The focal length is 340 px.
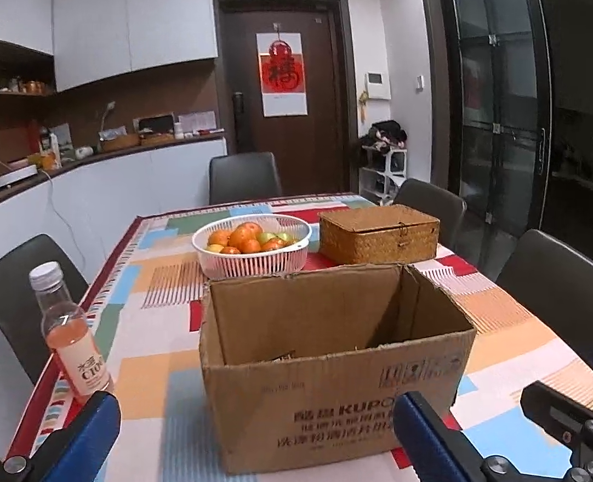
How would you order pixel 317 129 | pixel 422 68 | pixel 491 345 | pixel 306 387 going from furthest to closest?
1. pixel 317 129
2. pixel 422 68
3. pixel 491 345
4. pixel 306 387

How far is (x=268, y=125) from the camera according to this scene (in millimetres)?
2456

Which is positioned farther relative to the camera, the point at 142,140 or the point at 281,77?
the point at 281,77

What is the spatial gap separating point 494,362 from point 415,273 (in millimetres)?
218

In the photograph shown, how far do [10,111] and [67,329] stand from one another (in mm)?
2055

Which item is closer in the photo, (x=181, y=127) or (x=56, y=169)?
(x=56, y=169)

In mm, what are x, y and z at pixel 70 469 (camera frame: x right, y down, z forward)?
(-60, 60, 60)

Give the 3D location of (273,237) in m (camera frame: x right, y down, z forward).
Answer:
(-0.050, -0.007, 0.733)

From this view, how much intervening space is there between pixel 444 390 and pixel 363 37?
260.0 centimetres

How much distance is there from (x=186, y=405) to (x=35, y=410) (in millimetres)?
233

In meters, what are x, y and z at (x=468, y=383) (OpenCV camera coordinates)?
(0.241, 0.179, 0.386)

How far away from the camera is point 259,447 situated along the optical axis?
255 millimetres

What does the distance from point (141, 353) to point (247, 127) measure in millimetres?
2226

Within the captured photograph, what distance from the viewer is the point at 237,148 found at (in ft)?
8.06

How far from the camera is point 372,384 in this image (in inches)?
9.72

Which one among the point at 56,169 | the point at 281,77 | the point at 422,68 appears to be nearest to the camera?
the point at 56,169

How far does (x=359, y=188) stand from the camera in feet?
8.53

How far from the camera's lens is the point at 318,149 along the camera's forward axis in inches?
103.05

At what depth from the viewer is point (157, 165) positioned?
74.79 inches

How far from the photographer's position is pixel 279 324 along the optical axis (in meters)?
0.38

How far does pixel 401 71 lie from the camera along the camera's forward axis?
2.15m

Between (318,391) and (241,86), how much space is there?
246.3 centimetres
